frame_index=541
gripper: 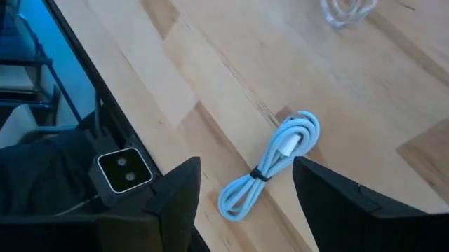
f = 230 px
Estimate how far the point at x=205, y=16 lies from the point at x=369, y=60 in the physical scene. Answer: 13.2 cm
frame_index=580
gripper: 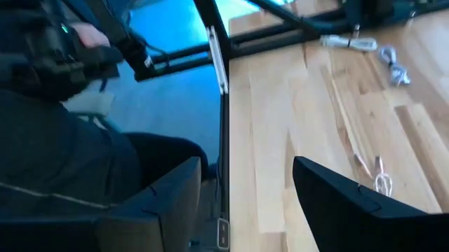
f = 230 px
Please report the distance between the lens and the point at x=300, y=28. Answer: 53.1 cm
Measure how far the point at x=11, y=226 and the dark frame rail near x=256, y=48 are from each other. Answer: 60.4 cm
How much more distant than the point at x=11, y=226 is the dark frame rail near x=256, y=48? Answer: 55.4 cm
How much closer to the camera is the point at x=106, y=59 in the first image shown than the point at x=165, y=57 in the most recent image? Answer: 39.1 cm
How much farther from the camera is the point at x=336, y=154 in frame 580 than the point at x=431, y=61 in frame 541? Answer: 28.3 cm
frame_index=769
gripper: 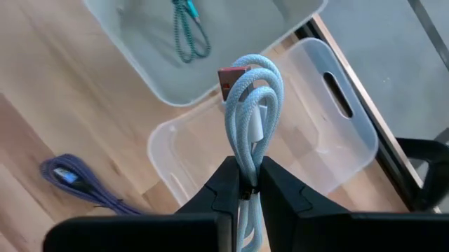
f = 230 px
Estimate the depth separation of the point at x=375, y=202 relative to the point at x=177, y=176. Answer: 4.9 cm
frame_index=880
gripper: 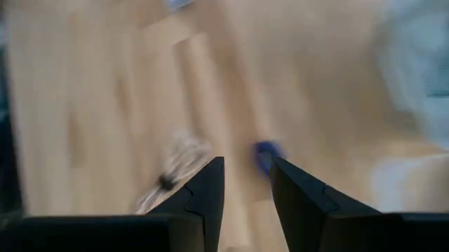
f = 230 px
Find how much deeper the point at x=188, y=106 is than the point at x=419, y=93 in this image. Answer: 7.1 cm
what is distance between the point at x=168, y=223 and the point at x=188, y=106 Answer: 27.9 cm
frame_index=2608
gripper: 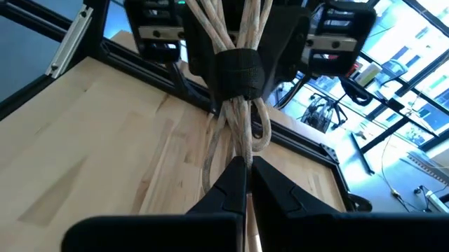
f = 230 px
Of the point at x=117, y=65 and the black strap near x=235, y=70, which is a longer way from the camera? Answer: the point at x=117, y=65
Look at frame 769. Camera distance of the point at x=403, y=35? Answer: 133.0 cm
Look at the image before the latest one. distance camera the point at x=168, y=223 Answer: 3.4 cm
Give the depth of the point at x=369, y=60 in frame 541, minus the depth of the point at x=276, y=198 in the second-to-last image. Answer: 4.3 cm
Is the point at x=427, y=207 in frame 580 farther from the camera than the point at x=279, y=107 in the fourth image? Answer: yes
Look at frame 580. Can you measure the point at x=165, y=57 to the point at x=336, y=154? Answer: 53.1 cm
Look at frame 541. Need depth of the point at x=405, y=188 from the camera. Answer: 13.6 cm
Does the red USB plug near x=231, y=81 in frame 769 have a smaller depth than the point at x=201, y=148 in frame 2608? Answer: yes
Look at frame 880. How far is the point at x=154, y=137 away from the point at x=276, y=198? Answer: 25.7 cm
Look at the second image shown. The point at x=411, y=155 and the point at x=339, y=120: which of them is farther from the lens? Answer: the point at x=339, y=120
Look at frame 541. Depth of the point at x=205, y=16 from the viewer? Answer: 19.4 cm
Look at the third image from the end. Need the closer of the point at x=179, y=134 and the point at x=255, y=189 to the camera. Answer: the point at x=255, y=189
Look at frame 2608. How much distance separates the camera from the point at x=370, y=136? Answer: 361.8 cm
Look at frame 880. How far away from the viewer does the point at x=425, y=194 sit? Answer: 23.2 cm
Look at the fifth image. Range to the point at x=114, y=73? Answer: 51.1 cm
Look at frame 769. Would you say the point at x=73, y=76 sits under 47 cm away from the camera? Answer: yes
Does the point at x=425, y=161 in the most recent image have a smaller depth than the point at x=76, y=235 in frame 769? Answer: no
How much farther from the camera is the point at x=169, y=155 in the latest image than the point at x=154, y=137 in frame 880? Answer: 11.5 cm
